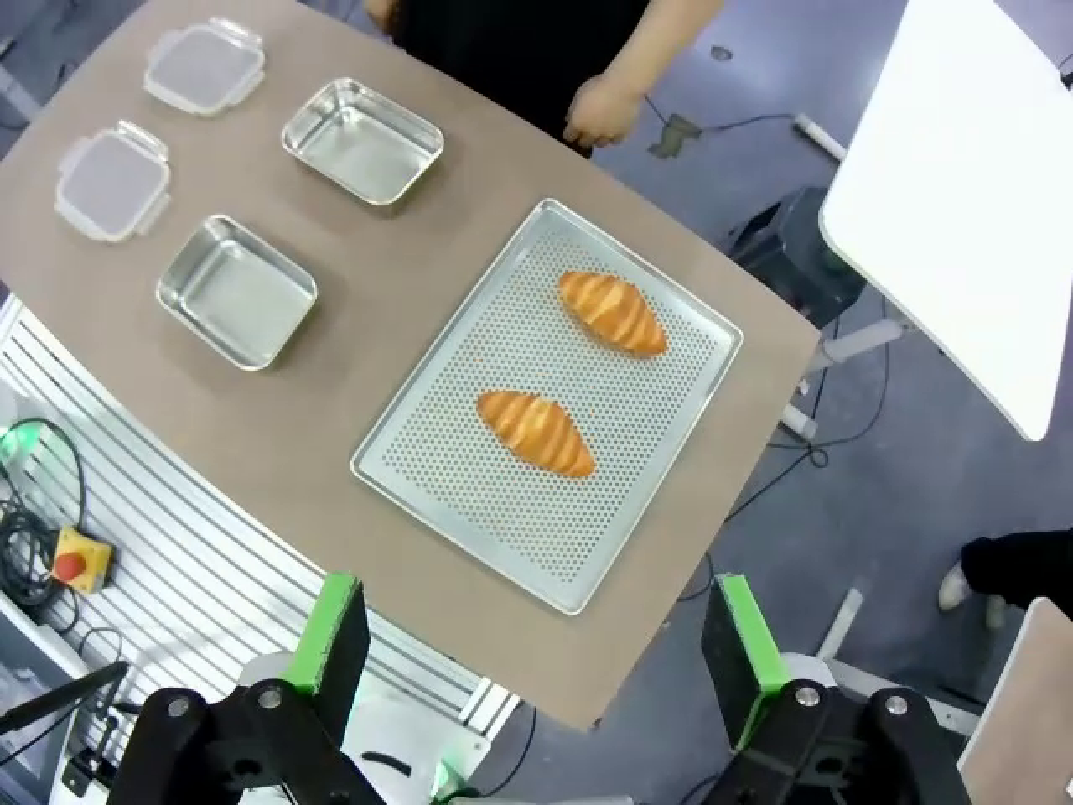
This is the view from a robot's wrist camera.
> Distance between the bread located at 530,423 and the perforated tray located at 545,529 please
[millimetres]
My estimate is 125 millimetres.
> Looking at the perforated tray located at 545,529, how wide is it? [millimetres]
Around 309 millimetres across.
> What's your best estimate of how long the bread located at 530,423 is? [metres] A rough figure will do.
Estimated 0.13 metres.
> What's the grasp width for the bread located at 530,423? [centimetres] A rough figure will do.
Just about 7 centimetres.
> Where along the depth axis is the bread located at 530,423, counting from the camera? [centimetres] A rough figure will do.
That's 64 centimetres.
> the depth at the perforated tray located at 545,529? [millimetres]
That's 676 millimetres.
